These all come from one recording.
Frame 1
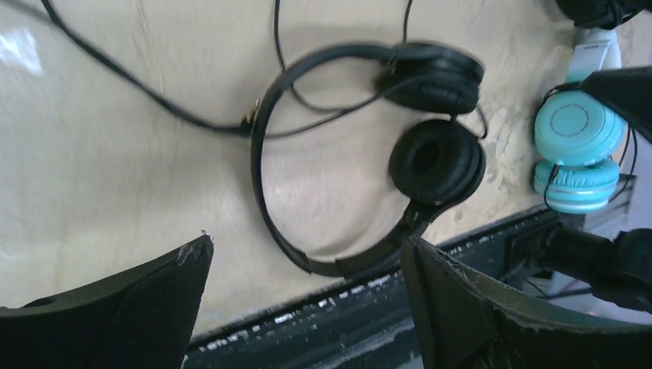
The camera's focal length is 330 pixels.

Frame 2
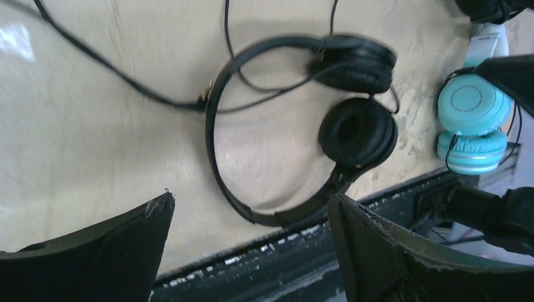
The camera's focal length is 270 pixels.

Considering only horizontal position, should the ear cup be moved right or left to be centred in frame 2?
left
